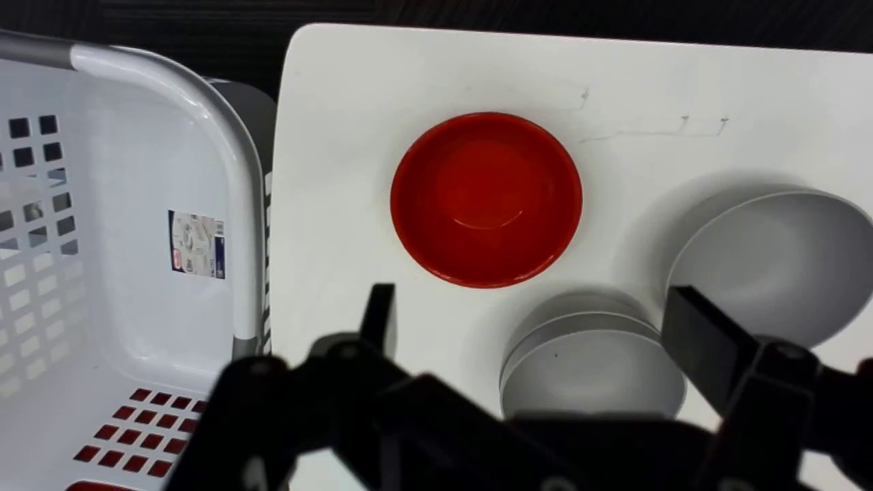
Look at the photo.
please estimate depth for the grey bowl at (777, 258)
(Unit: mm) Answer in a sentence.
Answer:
The grey bowl at (777, 258) has a depth from the camera of 481 mm.
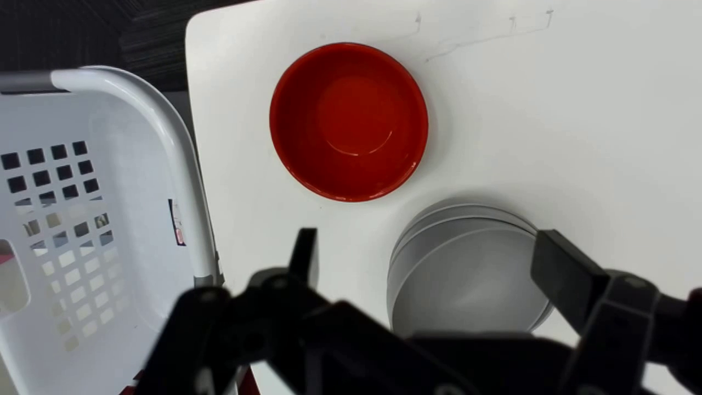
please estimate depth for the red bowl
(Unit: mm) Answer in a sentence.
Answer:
The red bowl has a depth from the camera of 459 mm.
